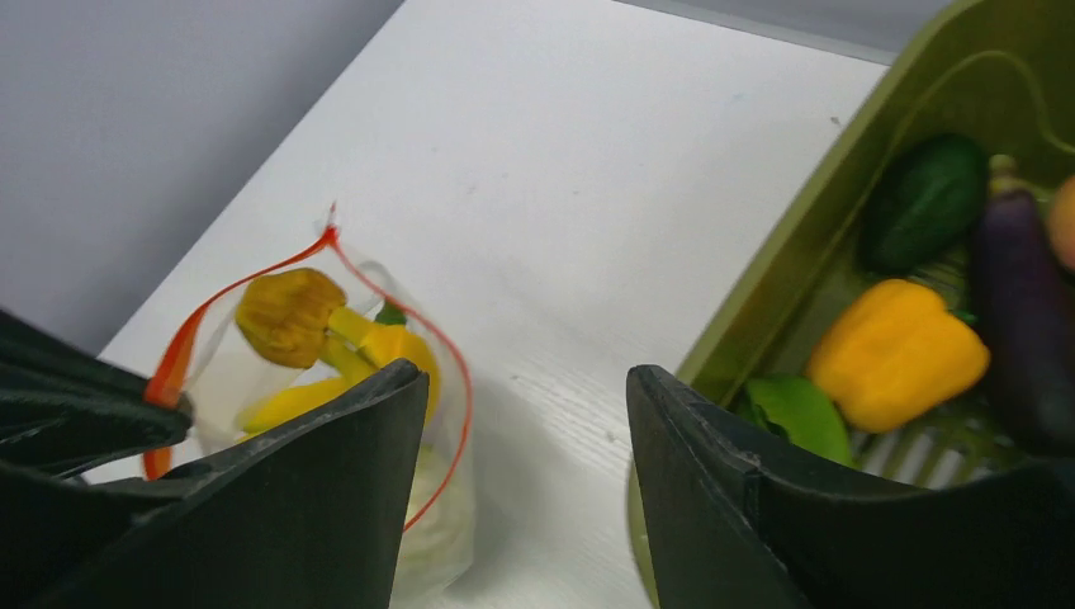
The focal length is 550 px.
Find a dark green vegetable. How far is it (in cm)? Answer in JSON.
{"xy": [926, 203], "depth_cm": 33.2}
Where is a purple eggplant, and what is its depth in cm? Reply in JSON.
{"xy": [1019, 330], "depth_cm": 29.6}
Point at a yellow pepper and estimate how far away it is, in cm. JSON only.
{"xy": [895, 355], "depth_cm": 29.5}
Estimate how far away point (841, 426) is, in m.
0.304
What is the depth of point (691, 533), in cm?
9.2
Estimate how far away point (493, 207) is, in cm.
51.4
